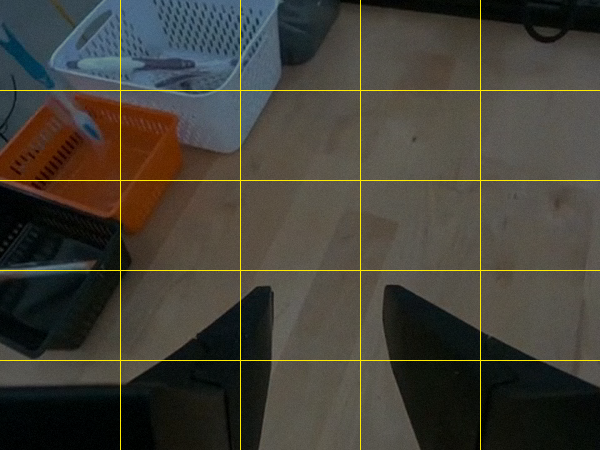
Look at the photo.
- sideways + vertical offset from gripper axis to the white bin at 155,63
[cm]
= 14.2 left; 7.4 up
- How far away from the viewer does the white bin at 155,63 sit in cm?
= 39.8
